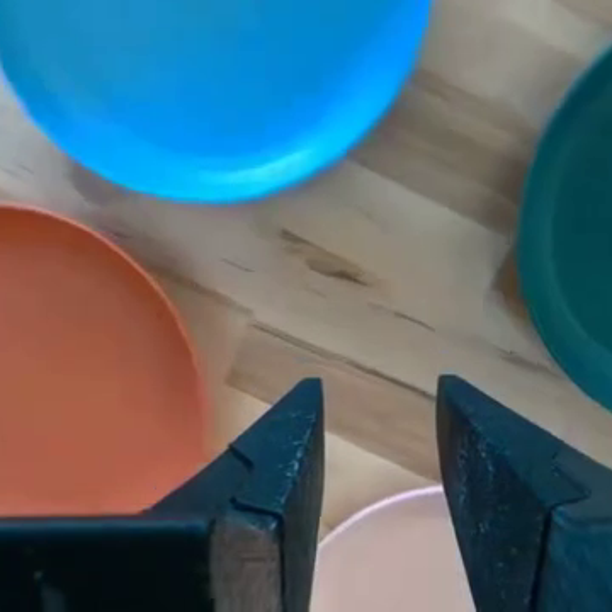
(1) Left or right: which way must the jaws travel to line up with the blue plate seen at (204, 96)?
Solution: Left
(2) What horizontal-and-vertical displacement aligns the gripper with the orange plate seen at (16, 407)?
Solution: Left by 7.2 in / down by 3.9 in
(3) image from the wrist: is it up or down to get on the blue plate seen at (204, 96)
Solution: Up
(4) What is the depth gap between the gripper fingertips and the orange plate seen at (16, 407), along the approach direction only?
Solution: Around 6.5 in
